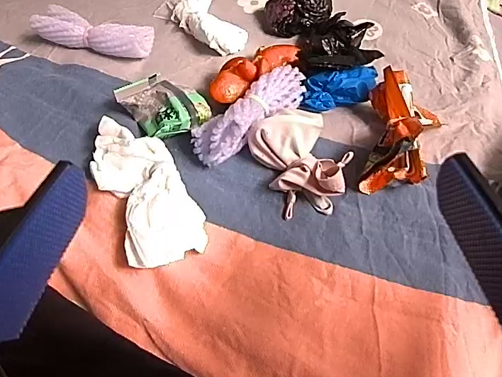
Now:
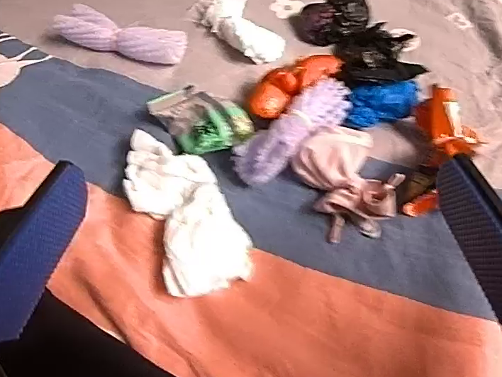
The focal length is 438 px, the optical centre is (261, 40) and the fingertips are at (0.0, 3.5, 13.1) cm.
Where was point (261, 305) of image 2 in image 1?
[214, 276]
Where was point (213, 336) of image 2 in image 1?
[169, 305]
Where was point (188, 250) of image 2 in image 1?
[145, 224]
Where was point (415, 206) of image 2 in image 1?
[369, 184]
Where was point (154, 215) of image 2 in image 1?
[117, 193]
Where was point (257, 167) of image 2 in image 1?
[213, 148]
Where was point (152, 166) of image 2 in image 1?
[116, 148]
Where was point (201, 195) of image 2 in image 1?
[159, 173]
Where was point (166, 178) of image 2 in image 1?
[128, 159]
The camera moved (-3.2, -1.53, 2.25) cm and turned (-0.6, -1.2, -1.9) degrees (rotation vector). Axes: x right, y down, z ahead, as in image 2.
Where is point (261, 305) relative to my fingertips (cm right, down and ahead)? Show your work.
Match in image 1: (214, 276)
Lens distortion: too large to triangulate
Estimated depth ≈ 25.4 cm
Right of the camera ≈ 0.0 cm
Down from the camera ≈ 17.7 cm
Offset = (right, down, depth) - fingertips = (0.0, 17.7, 25.4) - (0.0, 3.5, 13.1) = (0.0, 14.2, 12.3) cm
Is that point where the fingertips would close? no
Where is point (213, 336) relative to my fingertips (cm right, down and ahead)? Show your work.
Match in image 1: (169, 305)
Lens distortion: too large to triangulate
Estimated depth ≈ 23.2 cm
Right of the camera ≈ -3.0 cm
Down from the camera ≈ 18.9 cm
Offset = (right, down, depth) - fingertips = (-3.0, 18.9, 23.2) - (0.0, 3.5, 13.1) = (-3.0, 15.4, 10.1) cm
Is that point where the fingertips would close? no
